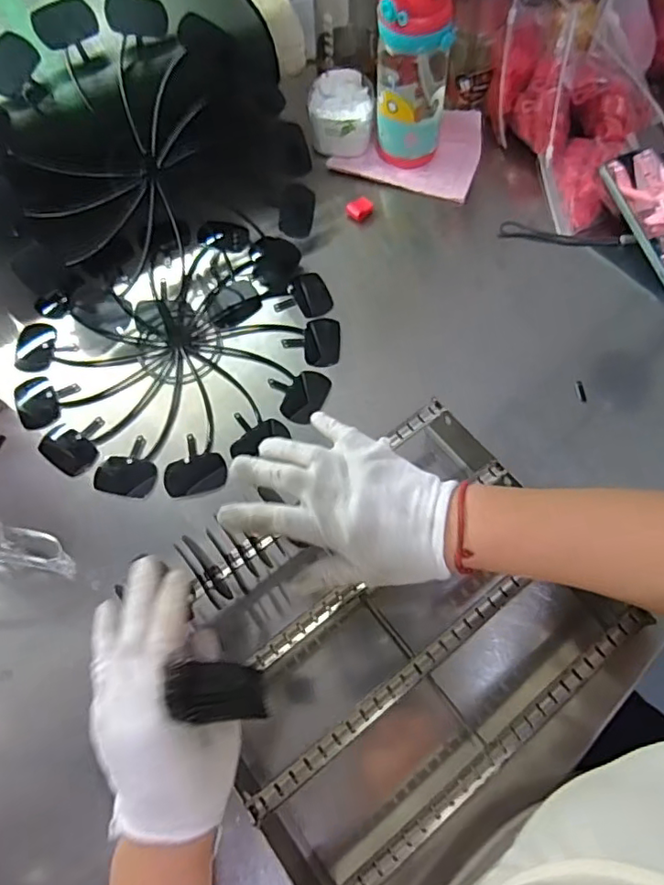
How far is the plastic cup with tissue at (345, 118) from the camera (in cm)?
67.5
